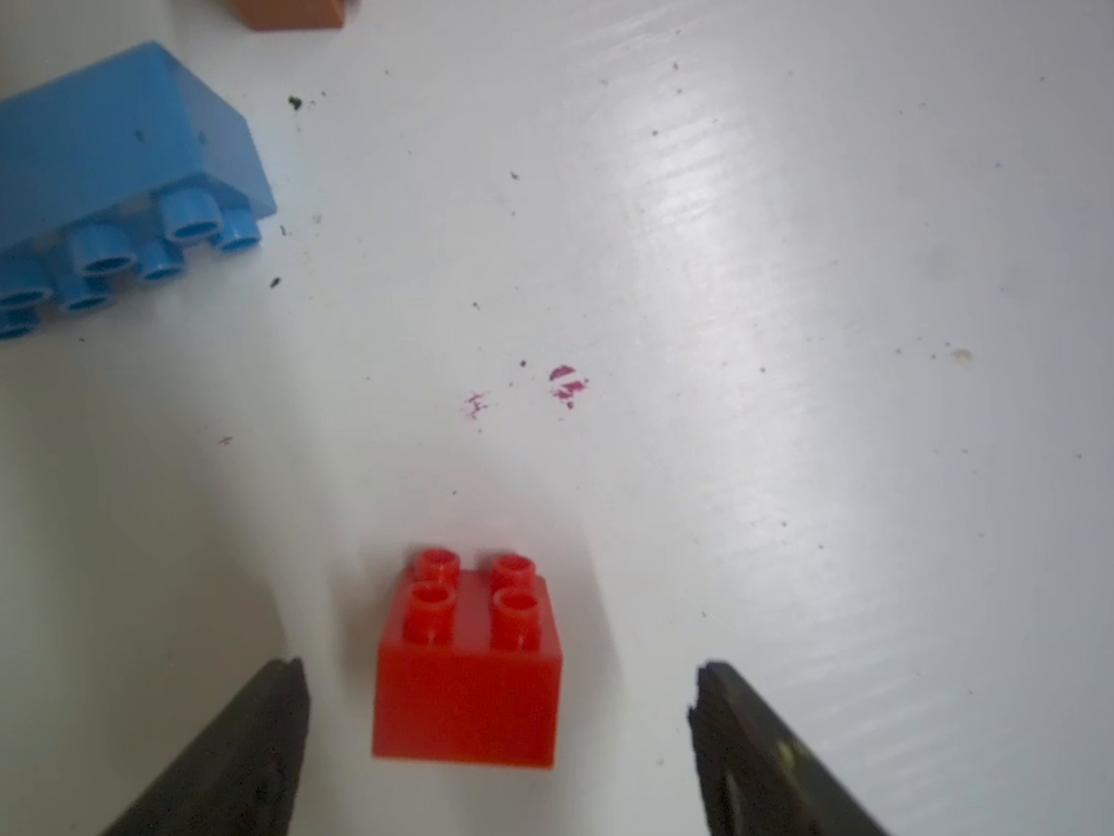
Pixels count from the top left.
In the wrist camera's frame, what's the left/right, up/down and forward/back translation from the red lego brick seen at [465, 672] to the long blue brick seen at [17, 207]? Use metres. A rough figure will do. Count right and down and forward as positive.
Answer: -0.07, -0.07, -0.01
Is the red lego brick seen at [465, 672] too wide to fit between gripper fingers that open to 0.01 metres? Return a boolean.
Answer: True
